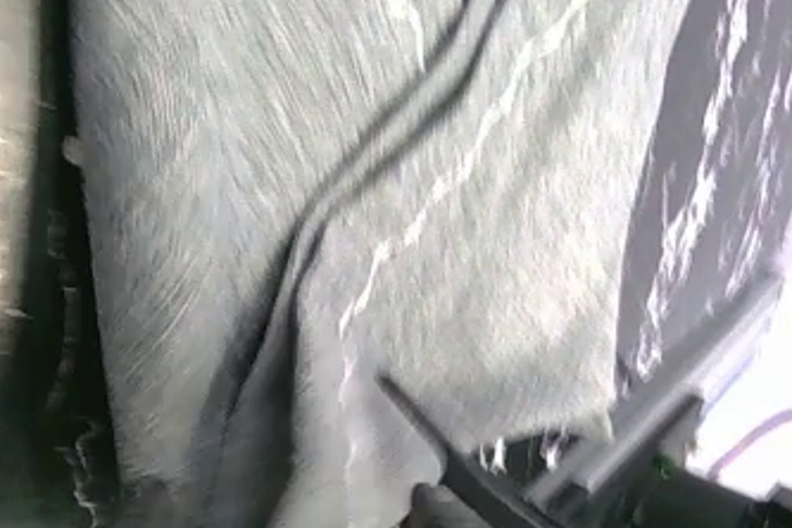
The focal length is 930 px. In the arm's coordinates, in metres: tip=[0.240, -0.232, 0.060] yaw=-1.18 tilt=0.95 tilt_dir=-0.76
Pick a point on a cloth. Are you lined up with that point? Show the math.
Cloth: at (376, 27)
Spot straight below the gripper: (83, 396)
Offset right in the image ≈ 0.073 m
Offset up in the image ≈ 0.060 m
Image right, in the arm's axes = (cos(yaw), sin(yaw)) = (cos(-1.18), sin(-1.18)) = (0.381, -0.925)
Image up, in the arm's axes = (-sin(yaw), cos(yaw)) = (0.925, 0.381)
Move = offset right × image right + offset up × image up = 0.073 × (0.381, -0.925) + 0.060 × (0.925, 0.381) = (0.083, -0.045) m
New position = tip + move = (0.240, -0.232) + (0.083, -0.045) = (0.323, -0.277) m
Length of the move = √(0.083² + (-0.045)²) = 0.094 m
Lined up (within 0.02 m)? 0.094 ≥ 0.02, so no
